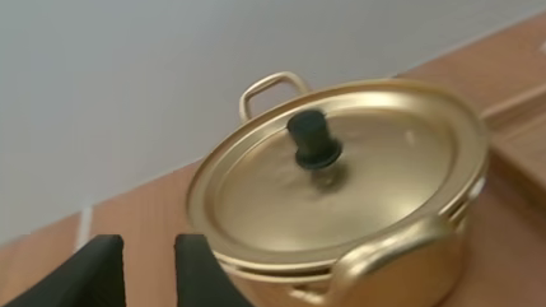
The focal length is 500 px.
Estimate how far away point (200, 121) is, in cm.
48.6
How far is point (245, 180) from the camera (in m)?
0.33
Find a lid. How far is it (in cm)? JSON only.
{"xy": [350, 161], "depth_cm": 29.8}
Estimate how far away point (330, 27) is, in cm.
46.0
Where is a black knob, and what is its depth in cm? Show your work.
Position in the image: (318, 148)
Endpoints: (299, 112), (325, 166)
Span in the image = sqrt((325 - 299)^2 + (166 - 112)^2) = 60 px
Actual span ≈ 3.6 cm
Depth = focal length * actual span / span in the image = 500 * 3.6 / 60 = 30.0 cm
